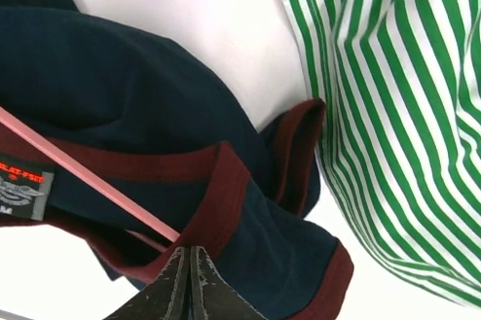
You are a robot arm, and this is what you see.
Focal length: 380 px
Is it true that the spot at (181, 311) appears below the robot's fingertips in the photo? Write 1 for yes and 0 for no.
1
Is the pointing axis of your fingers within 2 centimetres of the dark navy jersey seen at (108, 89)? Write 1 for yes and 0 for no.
0
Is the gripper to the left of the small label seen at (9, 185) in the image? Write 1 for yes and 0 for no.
0
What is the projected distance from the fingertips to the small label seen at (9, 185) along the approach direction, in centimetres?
5.5
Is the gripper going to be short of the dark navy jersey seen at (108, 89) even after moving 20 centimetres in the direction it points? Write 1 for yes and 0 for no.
0
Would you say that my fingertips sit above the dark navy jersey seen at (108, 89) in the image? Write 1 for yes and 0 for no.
0
